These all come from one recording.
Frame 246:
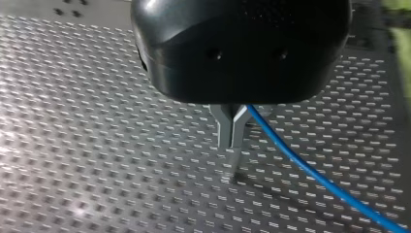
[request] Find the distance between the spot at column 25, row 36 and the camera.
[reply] From the viewpoint of this photo, the spot at column 25, row 36 is 0.453m away.
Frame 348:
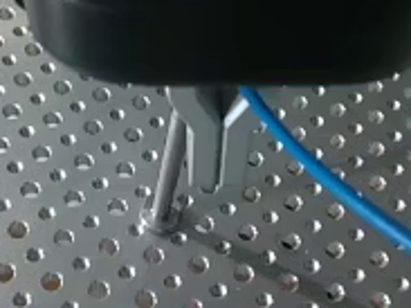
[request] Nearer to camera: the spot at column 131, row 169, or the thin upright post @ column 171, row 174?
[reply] Between the spot at column 131, row 169 and the thin upright post @ column 171, row 174, the one more in the foreground is the thin upright post @ column 171, row 174.
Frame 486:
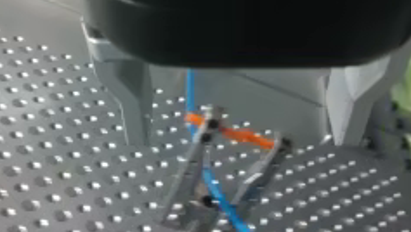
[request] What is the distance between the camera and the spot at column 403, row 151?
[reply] In this image, the depth of the spot at column 403, row 151 is roughly 0.505m.
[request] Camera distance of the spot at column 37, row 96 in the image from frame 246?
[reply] In camera coordinates, the spot at column 37, row 96 in the image from frame 246 has a depth of 0.398m.
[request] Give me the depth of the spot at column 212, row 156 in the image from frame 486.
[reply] From where the picture was taken, the spot at column 212, row 156 in the image from frame 486 is about 0.408m away.
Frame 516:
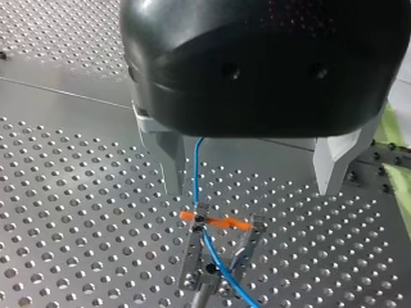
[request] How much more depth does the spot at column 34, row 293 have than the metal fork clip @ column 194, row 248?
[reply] Compared with the metal fork clip @ column 194, row 248, the spot at column 34, row 293 is farther from the lens by 0.113m.
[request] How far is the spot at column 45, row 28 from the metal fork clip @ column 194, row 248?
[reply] The distance of the spot at column 45, row 28 from the metal fork clip @ column 194, row 248 is about 0.516m.
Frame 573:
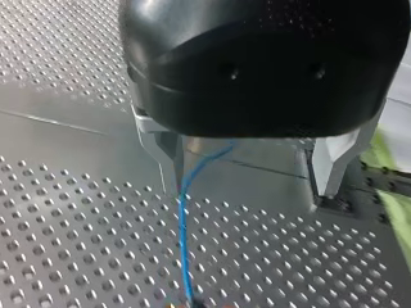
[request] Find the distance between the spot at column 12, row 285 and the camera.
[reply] The spot at column 12, row 285 has a depth from the camera of 0.290m.
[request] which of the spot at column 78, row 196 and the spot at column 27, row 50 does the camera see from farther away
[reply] Measured from the camera, the farther of the spot at column 78, row 196 and the spot at column 27, row 50 is the spot at column 27, row 50.
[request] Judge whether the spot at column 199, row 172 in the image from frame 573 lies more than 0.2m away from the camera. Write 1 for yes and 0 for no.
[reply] 1
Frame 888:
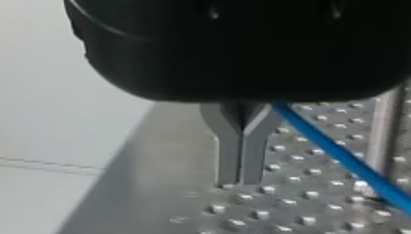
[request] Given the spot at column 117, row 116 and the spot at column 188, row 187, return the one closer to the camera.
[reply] Between the spot at column 117, row 116 and the spot at column 188, row 187, the one more in the foreground is the spot at column 188, row 187.
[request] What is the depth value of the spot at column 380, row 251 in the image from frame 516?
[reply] The spot at column 380, row 251 in the image from frame 516 lies at roughly 0.389m from the camera.
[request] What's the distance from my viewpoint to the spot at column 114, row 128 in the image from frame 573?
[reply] The photo places the spot at column 114, row 128 in the image from frame 573 at a depth of 0.452m.
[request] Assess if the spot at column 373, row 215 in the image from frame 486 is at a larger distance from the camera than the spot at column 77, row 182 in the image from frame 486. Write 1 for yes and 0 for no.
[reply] 1
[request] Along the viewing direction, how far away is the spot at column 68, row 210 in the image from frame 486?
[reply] The spot at column 68, row 210 in the image from frame 486 lies at roughly 0.329m from the camera.
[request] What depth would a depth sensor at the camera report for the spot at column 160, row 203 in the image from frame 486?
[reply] The camera's distance to the spot at column 160, row 203 in the image from frame 486 comes out to 0.357m.
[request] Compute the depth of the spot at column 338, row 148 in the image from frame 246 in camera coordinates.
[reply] The camera's distance to the spot at column 338, row 148 in the image from frame 246 comes out to 0.367m.
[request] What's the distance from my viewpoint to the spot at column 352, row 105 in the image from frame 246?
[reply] The spot at column 352, row 105 in the image from frame 246 appears at a camera distance of 0.399m.
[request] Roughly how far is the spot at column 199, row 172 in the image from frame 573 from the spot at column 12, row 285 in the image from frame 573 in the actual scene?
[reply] The 3D distance between the spot at column 199, row 172 in the image from frame 573 and the spot at column 12, row 285 in the image from frame 573 comes to 0.206m.
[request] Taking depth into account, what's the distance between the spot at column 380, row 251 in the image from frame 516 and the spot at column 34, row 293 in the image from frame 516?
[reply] The 3D distance between the spot at column 380, row 251 in the image from frame 516 and the spot at column 34, row 293 in the image from frame 516 comes to 0.321m.
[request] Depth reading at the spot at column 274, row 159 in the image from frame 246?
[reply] The spot at column 274, row 159 in the image from frame 246 appears at a camera distance of 0.360m.
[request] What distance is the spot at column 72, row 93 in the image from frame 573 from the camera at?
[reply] The estimated depth of the spot at column 72, row 93 in the image from frame 573 from the camera is 0.487m.
